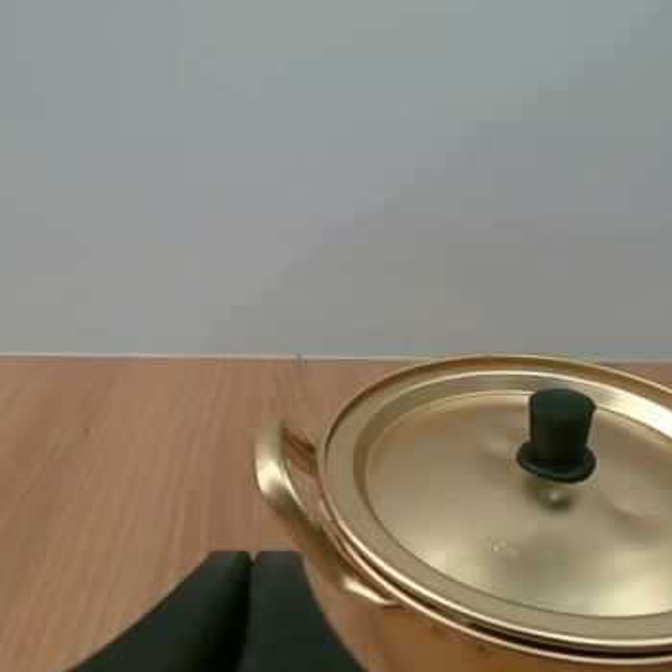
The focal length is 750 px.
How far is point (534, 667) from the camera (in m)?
0.212
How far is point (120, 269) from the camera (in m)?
0.475
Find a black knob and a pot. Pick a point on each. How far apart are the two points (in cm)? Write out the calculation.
Black knob: pixel (555, 454), depth ≈ 25.9 cm
Pot: pixel (555, 532), depth ≈ 24.1 cm
Difference in the image plane ≈ 2.5 cm
Depth difference = 25.9 - 24.1 = 1.8 cm
Distance = √(difference in the image plane² + depth difference²) = √(2.5² + 1.8²) = 3.1 cm
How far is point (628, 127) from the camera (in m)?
0.430
